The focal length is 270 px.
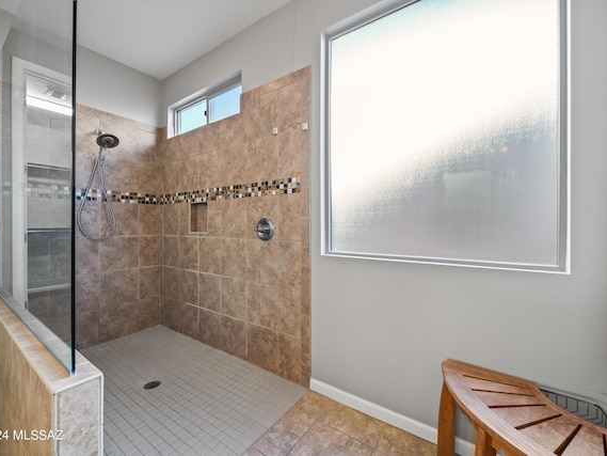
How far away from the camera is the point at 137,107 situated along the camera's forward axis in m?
2.80

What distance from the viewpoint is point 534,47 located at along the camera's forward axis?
1.15 metres

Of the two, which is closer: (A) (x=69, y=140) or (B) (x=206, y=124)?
(A) (x=69, y=140)

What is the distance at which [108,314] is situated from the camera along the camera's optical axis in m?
2.62

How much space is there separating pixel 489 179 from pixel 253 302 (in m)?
1.75

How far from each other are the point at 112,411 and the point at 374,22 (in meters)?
2.79

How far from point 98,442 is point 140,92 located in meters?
3.03

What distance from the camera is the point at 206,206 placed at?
8.45ft

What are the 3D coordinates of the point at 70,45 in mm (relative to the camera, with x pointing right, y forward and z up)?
(-773, 930, 608)

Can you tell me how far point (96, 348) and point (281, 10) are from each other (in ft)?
10.4

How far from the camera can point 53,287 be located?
110 cm

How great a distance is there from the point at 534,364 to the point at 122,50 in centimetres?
365

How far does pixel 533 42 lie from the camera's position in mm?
1156

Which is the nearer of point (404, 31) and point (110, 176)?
point (404, 31)

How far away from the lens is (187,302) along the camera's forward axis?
8.91 feet

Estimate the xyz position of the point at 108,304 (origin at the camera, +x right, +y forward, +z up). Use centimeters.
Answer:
(-184, 263, -73)

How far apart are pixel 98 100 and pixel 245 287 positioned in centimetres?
218

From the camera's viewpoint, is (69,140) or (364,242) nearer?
(69,140)

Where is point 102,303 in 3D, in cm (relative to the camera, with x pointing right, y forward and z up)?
(-187, 259, -71)

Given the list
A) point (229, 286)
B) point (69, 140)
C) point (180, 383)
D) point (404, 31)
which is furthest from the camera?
point (229, 286)

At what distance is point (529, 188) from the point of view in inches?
45.8

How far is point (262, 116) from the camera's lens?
2050 mm

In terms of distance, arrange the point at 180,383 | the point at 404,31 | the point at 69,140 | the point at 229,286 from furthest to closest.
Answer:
the point at 229,286, the point at 180,383, the point at 404,31, the point at 69,140
